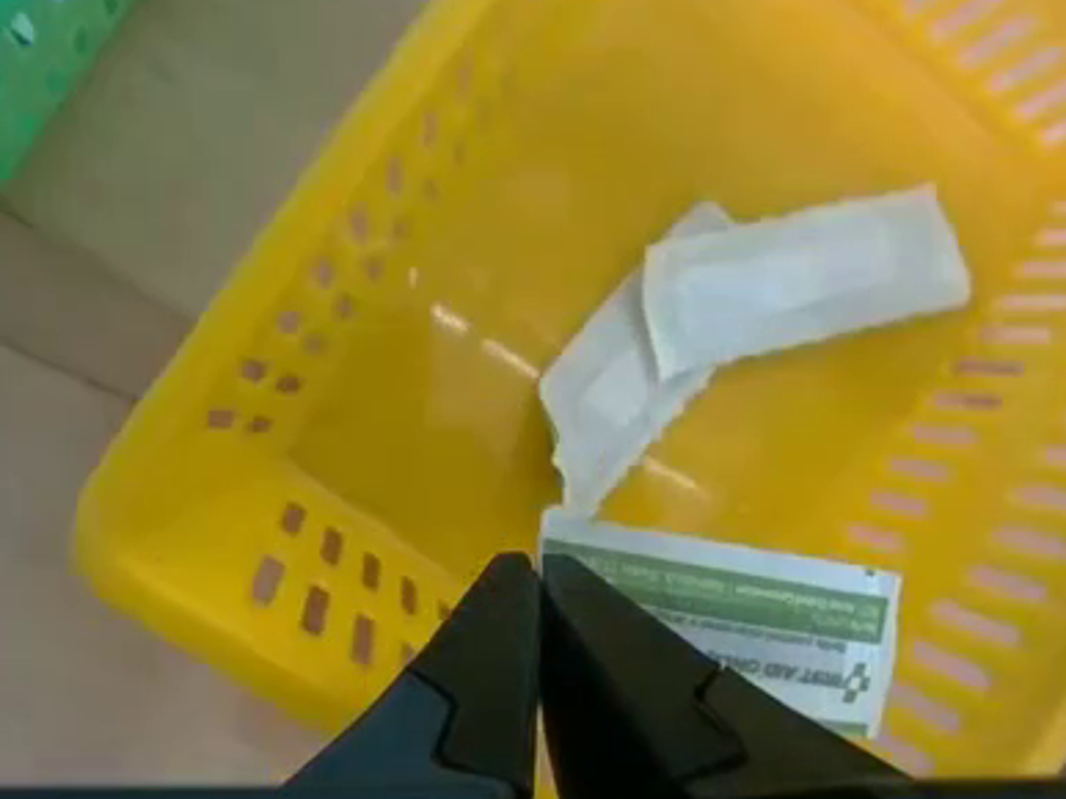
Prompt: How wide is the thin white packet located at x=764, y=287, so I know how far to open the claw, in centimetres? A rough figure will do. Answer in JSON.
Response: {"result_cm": 2}

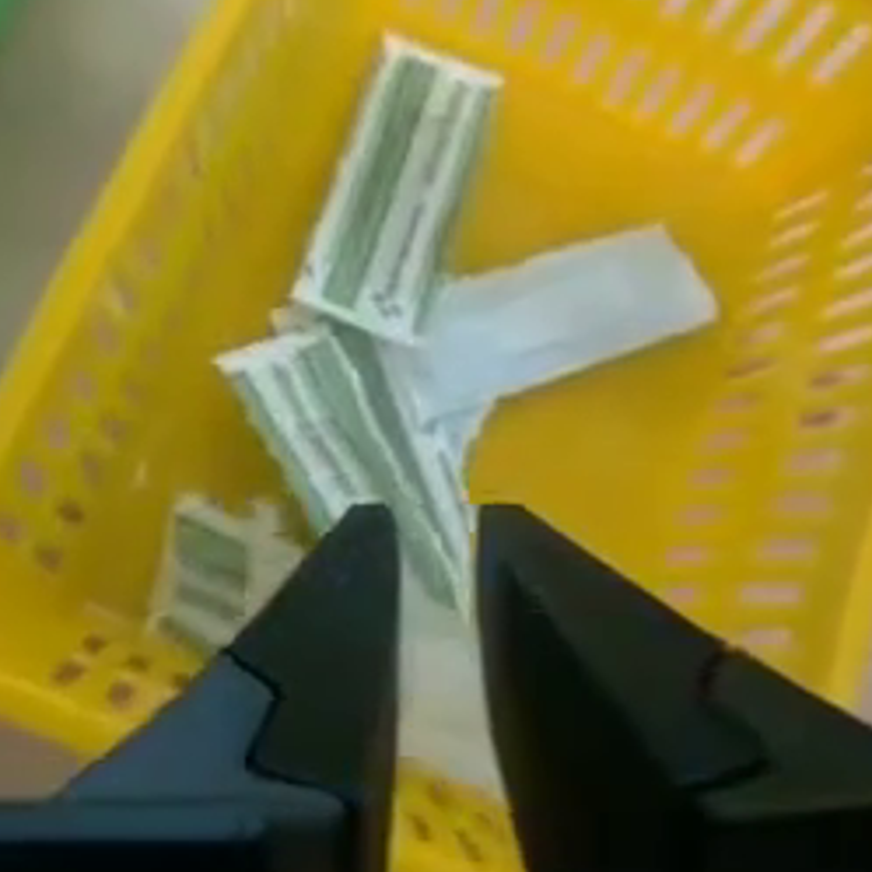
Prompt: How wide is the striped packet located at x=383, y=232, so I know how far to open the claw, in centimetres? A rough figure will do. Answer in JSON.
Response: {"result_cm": 2}

